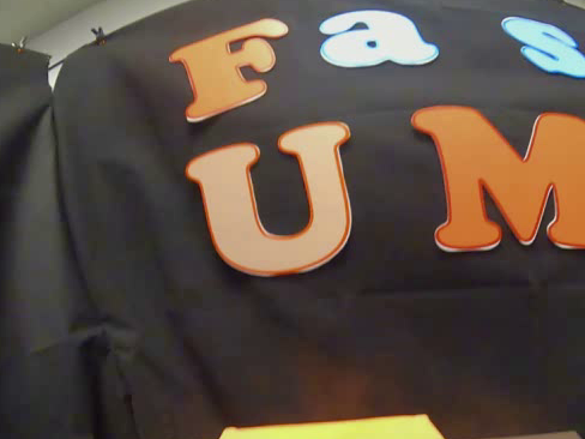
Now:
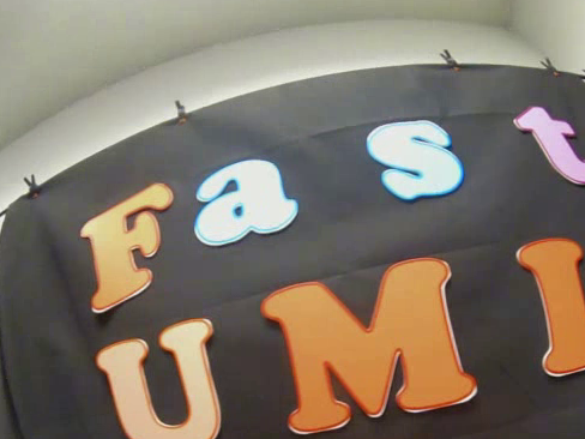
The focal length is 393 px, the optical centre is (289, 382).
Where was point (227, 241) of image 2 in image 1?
[360, 64]
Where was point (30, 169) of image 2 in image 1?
[98, 24]
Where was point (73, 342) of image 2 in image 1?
[152, 160]
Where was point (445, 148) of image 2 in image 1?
[573, 48]
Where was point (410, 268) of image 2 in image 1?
[560, 120]
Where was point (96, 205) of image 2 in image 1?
[187, 38]
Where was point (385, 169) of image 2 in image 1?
[522, 45]
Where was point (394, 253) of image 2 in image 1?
[542, 106]
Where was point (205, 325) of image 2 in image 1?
[341, 128]
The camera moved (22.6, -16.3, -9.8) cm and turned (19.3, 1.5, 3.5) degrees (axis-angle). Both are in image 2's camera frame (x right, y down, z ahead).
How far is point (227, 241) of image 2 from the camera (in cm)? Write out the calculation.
In image 1: (360, 64)
Lens distortion: too large to triangulate
Depth ≈ 81.8 cm
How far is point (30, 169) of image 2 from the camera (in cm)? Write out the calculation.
In image 1: (98, 24)
Lens distortion: too large to triangulate
Depth ≈ 101.8 cm
